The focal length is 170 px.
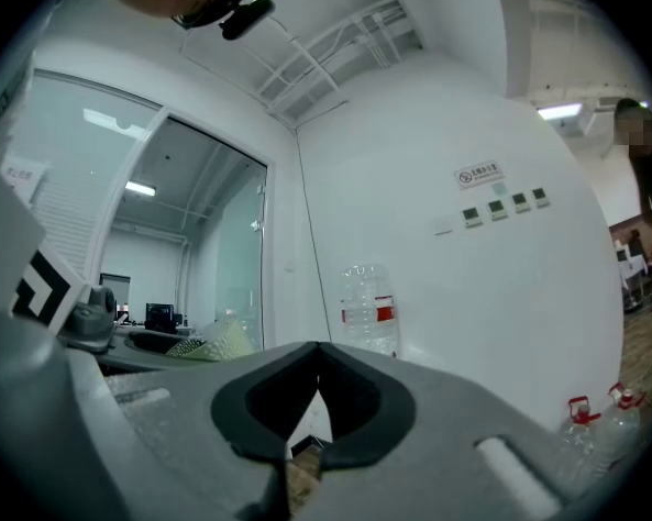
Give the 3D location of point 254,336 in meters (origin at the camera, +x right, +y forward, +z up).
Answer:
(-0.488, 1.027, -0.528)

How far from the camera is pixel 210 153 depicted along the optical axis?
6.811 ft

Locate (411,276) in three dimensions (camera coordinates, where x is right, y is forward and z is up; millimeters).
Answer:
(441, 802, -82)

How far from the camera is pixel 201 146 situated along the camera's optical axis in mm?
1933

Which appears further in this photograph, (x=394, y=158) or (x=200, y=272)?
(x=200, y=272)

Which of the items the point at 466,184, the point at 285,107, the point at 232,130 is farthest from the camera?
the point at 285,107

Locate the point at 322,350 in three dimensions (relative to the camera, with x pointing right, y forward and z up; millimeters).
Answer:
(-2, 97, -56)

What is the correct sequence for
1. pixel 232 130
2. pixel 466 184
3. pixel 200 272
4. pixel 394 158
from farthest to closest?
pixel 200 272 > pixel 232 130 > pixel 394 158 > pixel 466 184

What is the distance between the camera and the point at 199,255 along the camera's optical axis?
131.79 inches

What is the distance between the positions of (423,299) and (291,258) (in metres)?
0.946

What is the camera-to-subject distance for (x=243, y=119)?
3.935 feet

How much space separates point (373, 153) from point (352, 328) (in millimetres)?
1130

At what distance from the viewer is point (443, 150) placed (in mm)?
749

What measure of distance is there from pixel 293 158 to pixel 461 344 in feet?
6.647

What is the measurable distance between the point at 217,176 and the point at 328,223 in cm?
269.0

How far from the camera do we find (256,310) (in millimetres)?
1058

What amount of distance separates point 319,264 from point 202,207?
3.435 m

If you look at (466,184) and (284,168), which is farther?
(284,168)

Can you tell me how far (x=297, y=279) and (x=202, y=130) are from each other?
1.430 m

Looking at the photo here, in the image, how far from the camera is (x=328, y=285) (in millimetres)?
1100

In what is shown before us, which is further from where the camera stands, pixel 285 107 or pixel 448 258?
pixel 285 107

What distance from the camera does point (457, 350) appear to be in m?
0.604

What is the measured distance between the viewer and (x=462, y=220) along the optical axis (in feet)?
2.227
